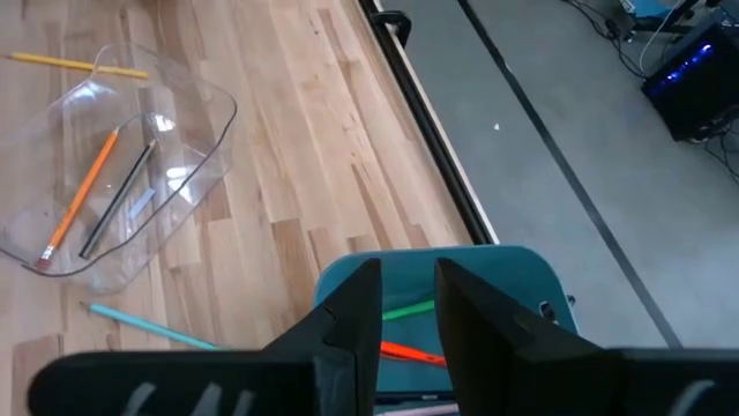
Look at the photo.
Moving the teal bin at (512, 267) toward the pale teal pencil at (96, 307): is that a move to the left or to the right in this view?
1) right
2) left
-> 2) left
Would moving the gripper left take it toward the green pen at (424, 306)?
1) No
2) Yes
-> 1) No
